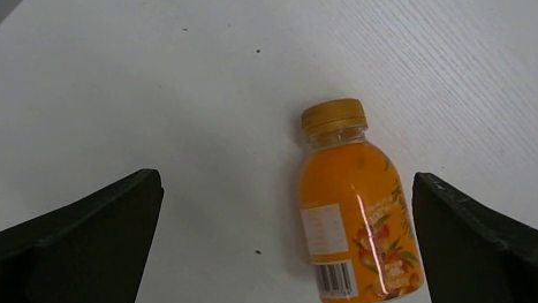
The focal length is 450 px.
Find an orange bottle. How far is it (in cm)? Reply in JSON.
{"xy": [358, 230], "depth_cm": 24.8}
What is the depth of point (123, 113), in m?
0.304
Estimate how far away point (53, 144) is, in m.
0.305
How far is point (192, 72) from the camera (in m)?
0.302
